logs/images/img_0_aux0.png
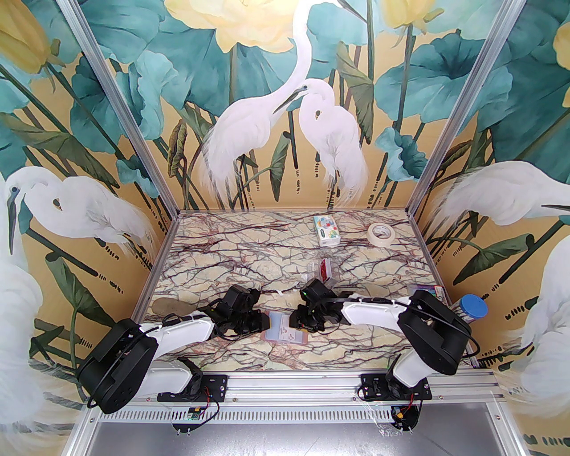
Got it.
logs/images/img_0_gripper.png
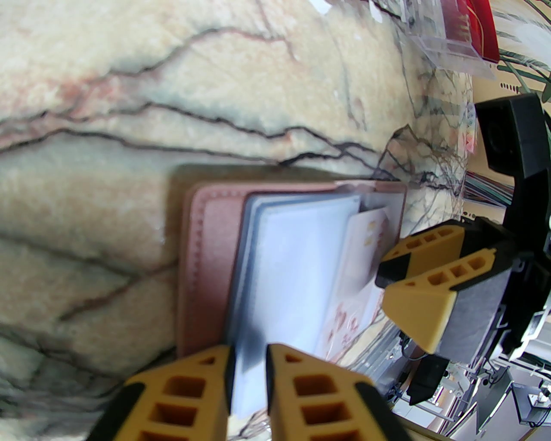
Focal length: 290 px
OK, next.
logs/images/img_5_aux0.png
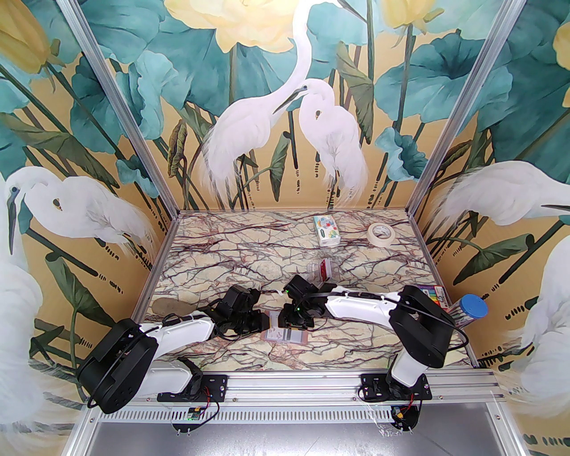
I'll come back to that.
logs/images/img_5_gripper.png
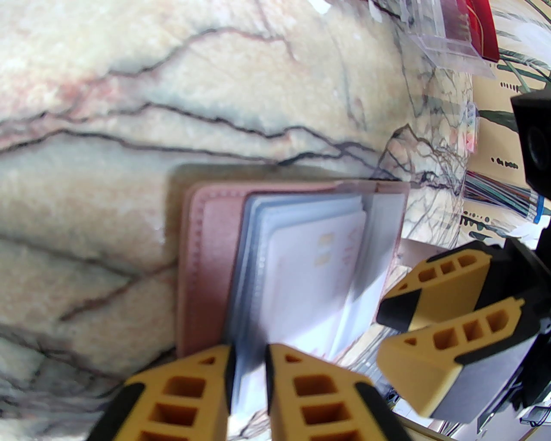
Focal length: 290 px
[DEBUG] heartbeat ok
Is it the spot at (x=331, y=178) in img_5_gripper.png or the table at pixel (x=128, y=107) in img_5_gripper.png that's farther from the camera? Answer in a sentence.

The more distant is the spot at (x=331, y=178) in img_5_gripper.png.

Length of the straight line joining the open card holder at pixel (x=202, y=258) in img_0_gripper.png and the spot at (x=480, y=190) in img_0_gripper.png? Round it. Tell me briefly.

Roughly 61cm.

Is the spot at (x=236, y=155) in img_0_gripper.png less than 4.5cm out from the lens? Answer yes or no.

No

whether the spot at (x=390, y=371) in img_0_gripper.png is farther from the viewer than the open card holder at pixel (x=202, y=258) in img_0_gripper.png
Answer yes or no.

Yes

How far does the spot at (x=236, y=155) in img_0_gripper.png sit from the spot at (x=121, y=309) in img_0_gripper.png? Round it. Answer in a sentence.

They're about 5cm apart.

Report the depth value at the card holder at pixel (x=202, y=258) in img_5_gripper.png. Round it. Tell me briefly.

Somewhere near 7cm.

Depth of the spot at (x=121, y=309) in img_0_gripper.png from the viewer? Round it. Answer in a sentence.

Its depth is about 7cm.

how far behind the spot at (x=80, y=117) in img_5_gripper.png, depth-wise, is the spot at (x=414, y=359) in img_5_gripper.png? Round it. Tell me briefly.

by 3cm

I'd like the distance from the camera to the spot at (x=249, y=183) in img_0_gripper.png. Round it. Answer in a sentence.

It's about 8cm away.

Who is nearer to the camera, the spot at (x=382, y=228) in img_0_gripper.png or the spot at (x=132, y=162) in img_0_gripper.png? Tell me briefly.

The spot at (x=132, y=162) in img_0_gripper.png.

